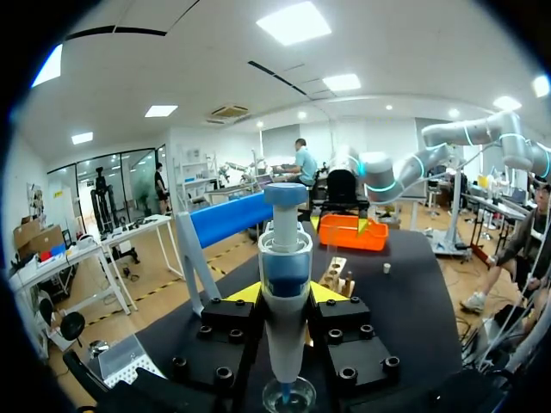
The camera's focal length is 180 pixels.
What's farther from the viewpoint: the spot at column 194, row 239 or the spot at column 182, row 95?
Farther: the spot at column 182, row 95
need distance the spot at column 268, row 141 to the spot at column 287, row 101
Roughly is fine.
My estimate is 2.7 meters.
does the spot at column 268, row 141 exceed 5 meters in distance from the camera
Answer yes or no.
yes
I need the actual distance from the spot at column 217, row 153 to the spot at column 182, row 95, not the on-screen one. Roughly is fine.
About 2.8 meters.
Compare the depth of the spot at column 316, row 137 and the spot at column 430, row 215; which is closer to the camera?
Going with the spot at column 430, row 215.
